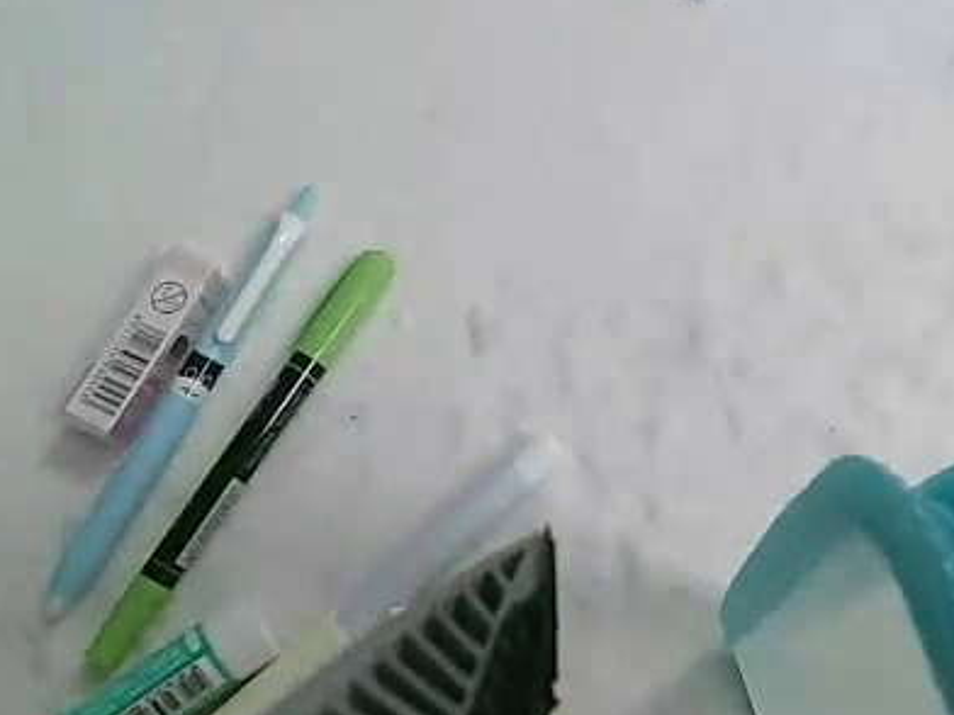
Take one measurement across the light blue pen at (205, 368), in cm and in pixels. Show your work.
Actual size: about 13.6 cm
Edges: (47, 614), (315, 200)
Size in pixels = sqrt((315 - 47)^2 + (614 - 200)^2) = 493 px
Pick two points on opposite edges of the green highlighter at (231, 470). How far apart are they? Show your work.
Actual size: about 13.5 cm
Edges: (90, 672), (383, 254)
Size in pixels = sqrt((383 - 90)^2 + (672 - 254)^2) = 510 px
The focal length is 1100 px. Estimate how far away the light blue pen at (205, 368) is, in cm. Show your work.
Depth = focal length * actual size / size in pixels = 1100 * 13.6 / 493 = 30.3 cm
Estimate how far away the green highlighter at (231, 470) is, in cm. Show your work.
Depth = focal length * actual size / size in pixels = 1100 * 13.5 / 510 = 29.1 cm
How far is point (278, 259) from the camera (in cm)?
32.8
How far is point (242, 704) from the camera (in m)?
0.286
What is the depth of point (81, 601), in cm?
29.6
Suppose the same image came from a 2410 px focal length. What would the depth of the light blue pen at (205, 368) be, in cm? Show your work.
Depth = focal length * actual size / size in pixels = 2410 * 13.6 / 493 = 66.5 cm
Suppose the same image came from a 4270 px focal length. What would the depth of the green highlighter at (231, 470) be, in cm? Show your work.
Depth = focal length * actual size / size in pixels = 4270 * 13.5 / 510 = 113.0 cm
